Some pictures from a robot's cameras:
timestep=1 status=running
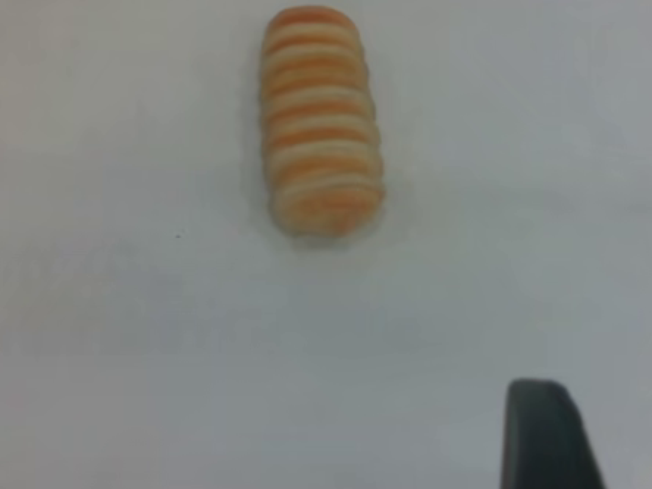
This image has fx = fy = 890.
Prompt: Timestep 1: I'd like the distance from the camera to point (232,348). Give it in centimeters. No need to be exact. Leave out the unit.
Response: 44

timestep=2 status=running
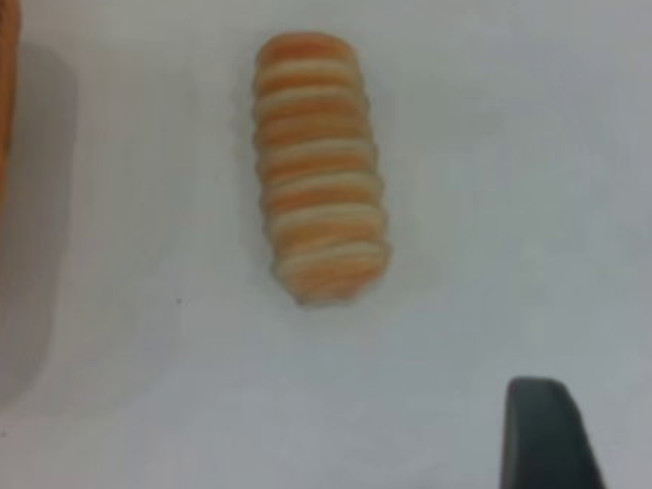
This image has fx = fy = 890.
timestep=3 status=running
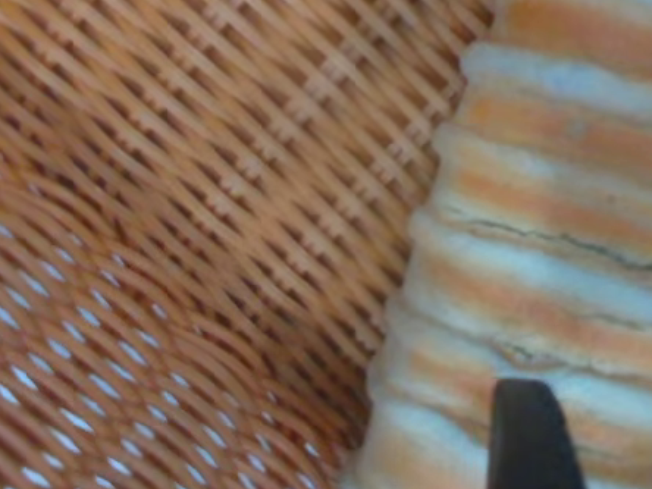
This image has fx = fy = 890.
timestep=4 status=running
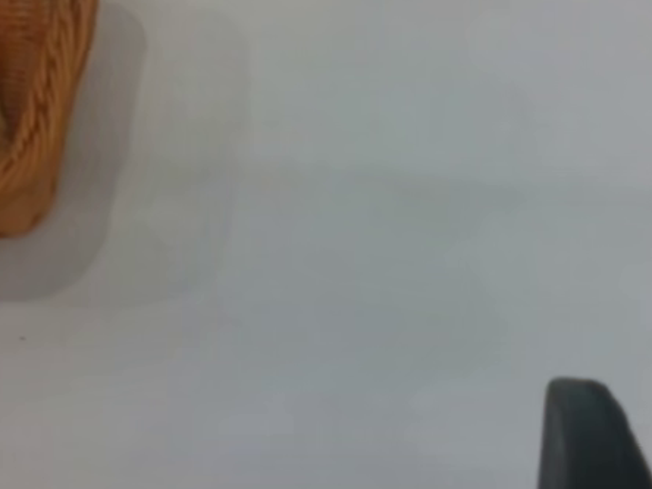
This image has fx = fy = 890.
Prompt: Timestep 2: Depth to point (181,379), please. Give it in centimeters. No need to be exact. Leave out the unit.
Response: 45

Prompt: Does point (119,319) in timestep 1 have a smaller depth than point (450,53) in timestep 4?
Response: Yep

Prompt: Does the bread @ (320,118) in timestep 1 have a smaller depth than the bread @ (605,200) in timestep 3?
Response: Nope

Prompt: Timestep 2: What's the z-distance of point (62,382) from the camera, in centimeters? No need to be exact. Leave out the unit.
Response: 44

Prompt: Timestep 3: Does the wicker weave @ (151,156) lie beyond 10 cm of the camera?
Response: Yep

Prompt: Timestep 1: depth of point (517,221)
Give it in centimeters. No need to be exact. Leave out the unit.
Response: 49

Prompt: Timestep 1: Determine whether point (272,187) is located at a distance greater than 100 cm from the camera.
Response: Nope

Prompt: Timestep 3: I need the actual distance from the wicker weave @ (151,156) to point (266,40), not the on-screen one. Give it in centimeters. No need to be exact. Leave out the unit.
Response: 4

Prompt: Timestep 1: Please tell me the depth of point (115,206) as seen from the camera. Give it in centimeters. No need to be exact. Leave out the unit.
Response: 48

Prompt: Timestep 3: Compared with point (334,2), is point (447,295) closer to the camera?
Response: Yep

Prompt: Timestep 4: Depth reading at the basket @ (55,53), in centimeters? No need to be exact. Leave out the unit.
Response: 41

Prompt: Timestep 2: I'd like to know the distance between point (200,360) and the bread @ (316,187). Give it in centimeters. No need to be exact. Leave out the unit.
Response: 10

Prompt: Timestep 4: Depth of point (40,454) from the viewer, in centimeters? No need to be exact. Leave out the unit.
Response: 41

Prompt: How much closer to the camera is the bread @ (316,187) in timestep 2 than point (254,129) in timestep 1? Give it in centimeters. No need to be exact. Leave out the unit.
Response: 7

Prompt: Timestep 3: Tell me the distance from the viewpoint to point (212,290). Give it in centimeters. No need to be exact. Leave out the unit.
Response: 20

